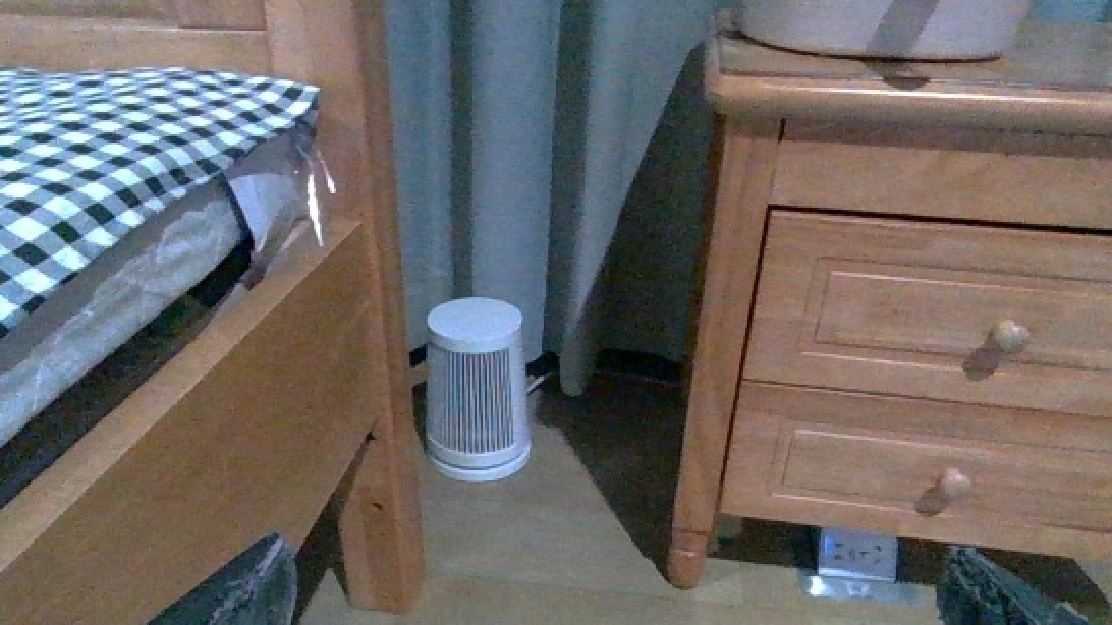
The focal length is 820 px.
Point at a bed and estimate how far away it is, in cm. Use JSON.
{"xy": [76, 165], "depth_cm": 32.4}
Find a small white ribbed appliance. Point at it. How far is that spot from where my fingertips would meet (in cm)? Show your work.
Where the fingertips would meet: pixel (614, 571), depth ≈ 10.2 cm
Small white ribbed appliance: pixel (475, 385), depth ≈ 94.1 cm
Ahead = object depth - fingertip depth = 94.1 - 10.2 = 83.9 cm
Right of the fingertips ≈ -8.6 cm
Down from the fingertips ≈ -3.8 cm
Distance = √(ahead² + right² + down²) = √(83.9² + (-8.6)² + (-3.8)²) = 84.4 cm
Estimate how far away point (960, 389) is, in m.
0.640
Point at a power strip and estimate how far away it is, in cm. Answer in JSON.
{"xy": [854, 556], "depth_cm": 79.6}
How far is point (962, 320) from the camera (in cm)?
61.2
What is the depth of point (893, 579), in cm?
82.7
